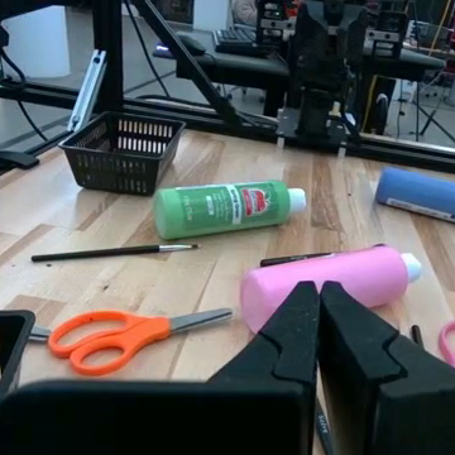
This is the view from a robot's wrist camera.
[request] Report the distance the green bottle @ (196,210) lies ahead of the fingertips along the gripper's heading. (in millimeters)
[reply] It's 275 millimeters.
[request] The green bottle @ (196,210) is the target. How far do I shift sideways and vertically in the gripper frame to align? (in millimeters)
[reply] It's 87 millimeters left and 65 millimeters down in the gripper's frame.
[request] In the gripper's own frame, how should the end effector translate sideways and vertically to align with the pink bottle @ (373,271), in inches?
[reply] Aligning the claw with the pink bottle @ (373,271) in gripper coordinates takes 2.6 inches right and 3.7 inches down.
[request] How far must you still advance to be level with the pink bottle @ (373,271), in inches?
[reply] About 8.0 inches along the axis.
